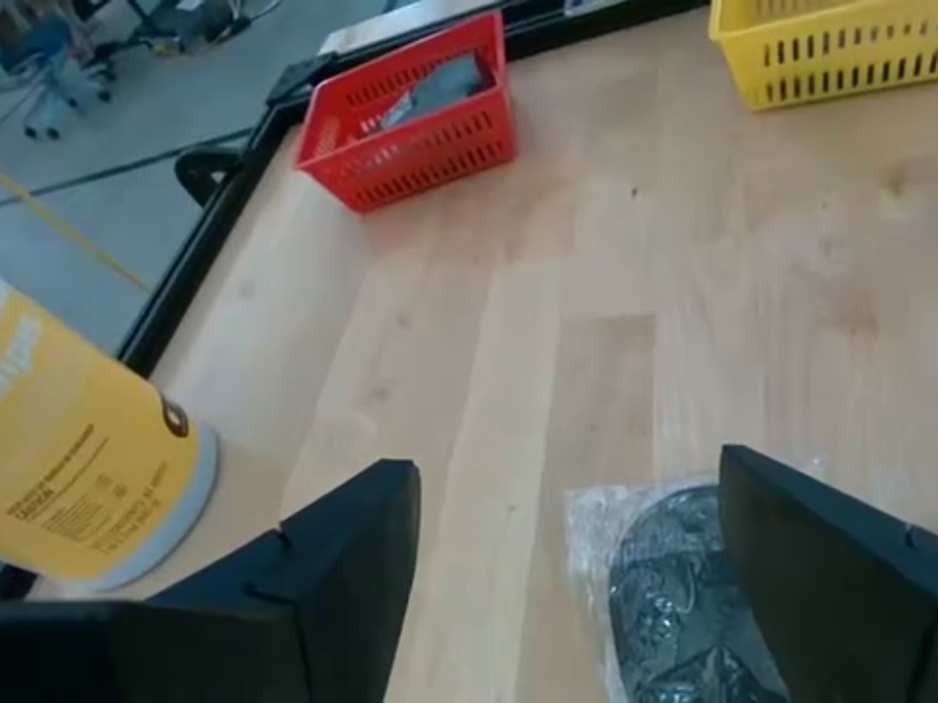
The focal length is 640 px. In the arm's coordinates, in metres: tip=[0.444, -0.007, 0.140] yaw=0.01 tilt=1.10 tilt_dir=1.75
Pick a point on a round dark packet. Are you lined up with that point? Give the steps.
Round dark packet: pixel (688, 598)
Going straight down, the gripper lands at: (680, 682)
Offset right in the picture ≈ 0.008 m
Offset up in the picture ≈ 0.027 m
Picture right, in the arm's axes = (cos(yaw), sin(yaw)) = (cos(0.01), sin(0.01)) = (1.000, 0.010)
Picture up, in the arm's axes = (-sin(yaw), cos(yaw)) = (-0.010, 1.000)
Move = offset right × picture right + offset up × picture up = 0.008 × (1.000, 0.010) + 0.027 × (-0.010, 1.000) = (0.008, 0.027) m
Target = tip + move = (0.444, -0.007) + (0.008, 0.027) = (0.452, 0.020) m
Distance to move = √(0.008² + 0.027²) = 0.028 m
Lined up (within 0.02 m)? 0.028 ≥ 0.02, so no
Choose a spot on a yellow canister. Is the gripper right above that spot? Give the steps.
Yellow canister: pixel (12, 450)
Going straight down, the gripper lands at: (680, 682)
Offset right in the picture ≈ -0.244 m
Offset up in the picture ≈ 0.087 m
Picture right, in the arm's axes = (cos(yaw), sin(yaw)) = (cos(0.01), sin(0.01)) = (1.000, 0.010)
Picture up, in the arm's axes = (-sin(yaw), cos(yaw)) = (-0.010, 1.000)
Move = offset right × picture right + offset up × picture up = -0.244 × (1.000, 0.010) + 0.087 × (-0.010, 1.000) = (-0.245, 0.085) m
Target = tip + move = (0.444, -0.007) + (-0.245, 0.085) = (0.199, 0.078) m
Distance to move = √((-0.245)² + 0.085²) = 0.259 m
Lined up (within 0.02 m)? 0.259 ≥ 0.02, so no
